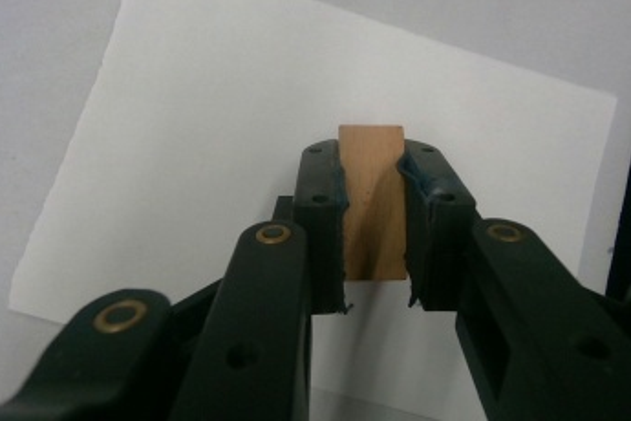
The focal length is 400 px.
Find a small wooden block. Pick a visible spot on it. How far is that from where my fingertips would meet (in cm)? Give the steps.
Where the fingertips would meet: pixel (365, 184), depth ≈ 10.8 cm
Small wooden block: pixel (374, 202), depth ≈ 10.0 cm
Forward = object depth - fingertip depth = 10.0 - 10.8 = -0.8 cm
Right of the fingertips ≈ 0.2 cm
Down from the fingertips ≈ 0.5 cm
Distance = sqrt(forward^2 + right^2 + down^2) = sqrt((-0.8)^2 + 0.2^2 + 0.5^2) = 1.0 cm
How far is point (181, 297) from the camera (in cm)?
10.5
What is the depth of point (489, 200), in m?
0.12
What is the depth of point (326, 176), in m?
0.09
